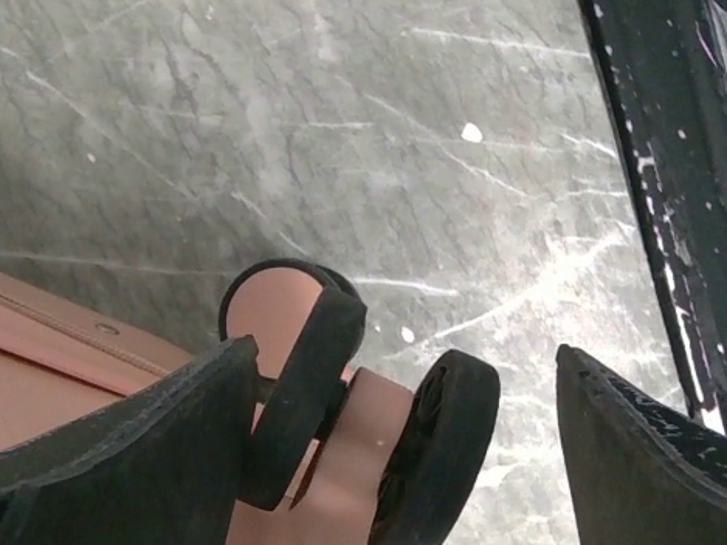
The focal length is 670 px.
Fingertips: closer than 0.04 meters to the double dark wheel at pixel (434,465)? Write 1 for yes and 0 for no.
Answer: 1
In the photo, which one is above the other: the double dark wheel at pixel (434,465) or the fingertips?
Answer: the fingertips
